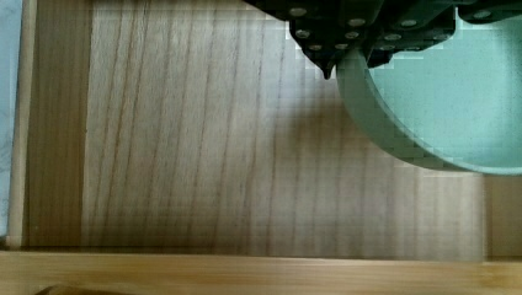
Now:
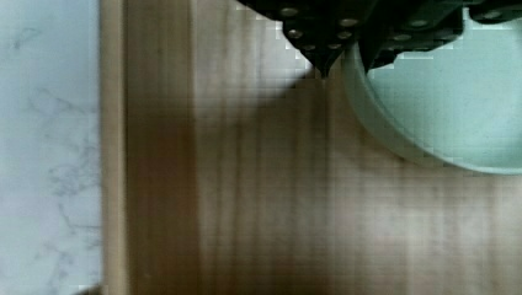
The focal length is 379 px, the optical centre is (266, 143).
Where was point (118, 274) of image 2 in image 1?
[19, 225]
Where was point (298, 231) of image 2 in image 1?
[151, 209]
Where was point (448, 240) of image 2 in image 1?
[244, 218]
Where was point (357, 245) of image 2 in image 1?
[189, 219]
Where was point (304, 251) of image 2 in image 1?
[154, 222]
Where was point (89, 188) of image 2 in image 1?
[6, 172]
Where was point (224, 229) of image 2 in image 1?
[101, 205]
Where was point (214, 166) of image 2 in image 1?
[98, 163]
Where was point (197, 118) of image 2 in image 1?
[88, 130]
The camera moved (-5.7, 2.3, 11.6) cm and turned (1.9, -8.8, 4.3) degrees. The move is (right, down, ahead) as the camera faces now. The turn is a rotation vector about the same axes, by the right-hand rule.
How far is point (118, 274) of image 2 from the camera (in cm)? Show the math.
Match in image 1: (19, 225)
Lens distortion: small
Without the rotation = (19, 225) rotated by (-1.9, 8.8, -4.3) degrees = (100, 246)
Disparity in y = 246 - 274 = -28 px
Pixels from centre = 246 - 143 = 103 px
Depth = (focal length * move down - pixels from centre * move ahead) / disparity = (379 * 2.3 - 103 * 11.6) / (-28) = (871.7 - 1194.8) / (-28) = -323.1 / (-28) = 11.5 cm
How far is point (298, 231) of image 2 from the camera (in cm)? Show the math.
Match in image 1: (151, 209)
Lens distortion: small
Without the rotation = (151, 209) rotated by (-1.9, 8.8, -4.3) degrees = (217, 226)
Disparity in x = 217 - 298 = -81 px
Pixels from centre = 217 - 266 = -49 px
Depth = (focal length * move right - pixels from centre * move ahead) / disparity = (379 * (-5.7) - (-49) * 11.6) / (-81) = (-2160.3 - (-568.4)) / (-81) = -1591.9 / (-81) = 19.7 cm
